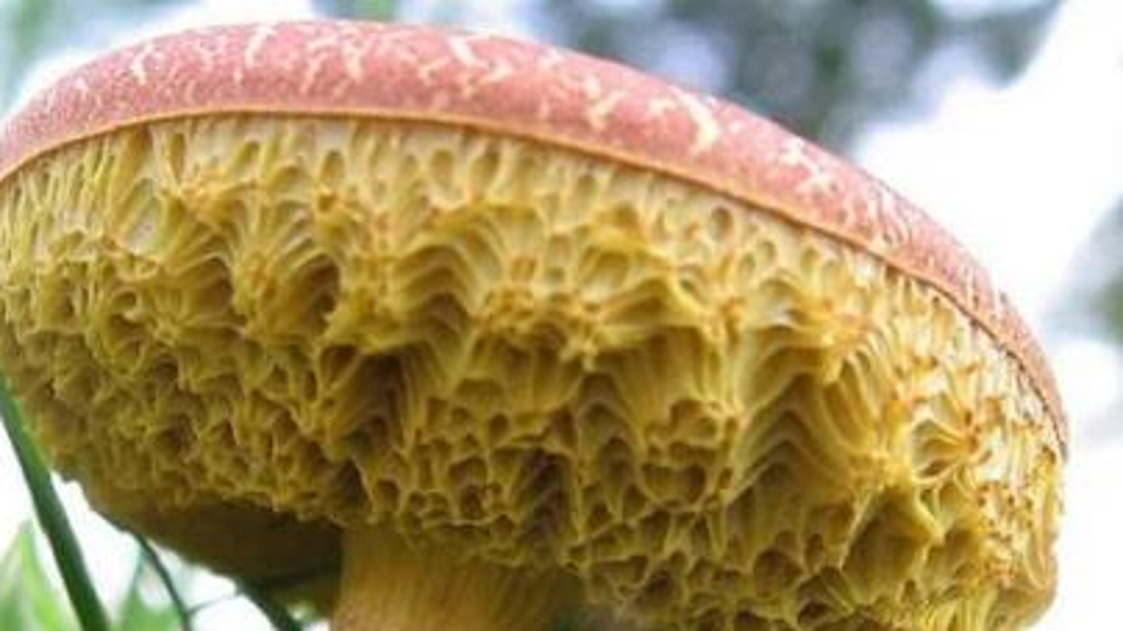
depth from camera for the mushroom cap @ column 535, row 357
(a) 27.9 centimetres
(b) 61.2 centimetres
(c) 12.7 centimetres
c
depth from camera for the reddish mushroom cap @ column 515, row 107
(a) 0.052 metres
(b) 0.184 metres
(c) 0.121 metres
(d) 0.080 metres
c
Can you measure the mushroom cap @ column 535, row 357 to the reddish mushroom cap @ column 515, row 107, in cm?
1.3 centimetres
